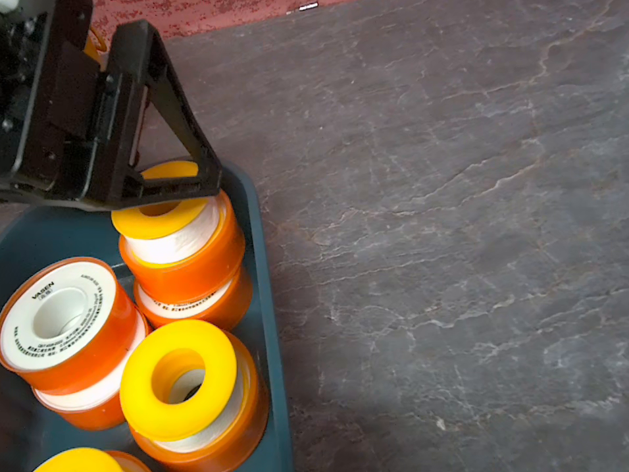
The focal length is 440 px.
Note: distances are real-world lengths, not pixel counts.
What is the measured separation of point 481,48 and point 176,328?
1.156 ft

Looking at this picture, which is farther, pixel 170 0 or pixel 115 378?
pixel 170 0

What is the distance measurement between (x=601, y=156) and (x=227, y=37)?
371mm

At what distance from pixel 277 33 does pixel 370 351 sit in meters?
0.36

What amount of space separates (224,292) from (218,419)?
8.0 cm

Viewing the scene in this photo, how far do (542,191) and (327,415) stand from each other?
0.645 feet

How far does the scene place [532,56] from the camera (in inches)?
15.91

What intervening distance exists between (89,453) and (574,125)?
1.191ft

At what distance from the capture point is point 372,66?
0.43 metres

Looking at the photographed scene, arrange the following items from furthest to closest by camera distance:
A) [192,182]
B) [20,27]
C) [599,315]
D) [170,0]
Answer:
[170,0] > [599,315] > [192,182] > [20,27]

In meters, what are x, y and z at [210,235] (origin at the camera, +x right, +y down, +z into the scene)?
(-0.057, 0.000, 0.235)

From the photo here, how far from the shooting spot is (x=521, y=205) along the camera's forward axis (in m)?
0.30

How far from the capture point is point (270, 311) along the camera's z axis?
0.19 metres

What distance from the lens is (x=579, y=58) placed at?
39.3 cm

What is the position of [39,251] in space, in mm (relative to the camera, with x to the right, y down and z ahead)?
(-178, 10, 268)

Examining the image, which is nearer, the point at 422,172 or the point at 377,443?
the point at 377,443

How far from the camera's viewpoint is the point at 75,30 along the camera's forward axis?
0.15 meters

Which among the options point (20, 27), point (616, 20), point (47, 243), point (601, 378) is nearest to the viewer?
point (20, 27)

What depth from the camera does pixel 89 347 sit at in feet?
0.68

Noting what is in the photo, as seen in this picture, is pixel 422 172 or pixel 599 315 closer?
pixel 599 315

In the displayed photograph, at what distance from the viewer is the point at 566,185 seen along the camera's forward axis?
31.1cm

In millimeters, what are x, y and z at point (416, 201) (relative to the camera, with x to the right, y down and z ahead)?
(67, -20, 319)

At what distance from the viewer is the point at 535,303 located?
0.26 metres
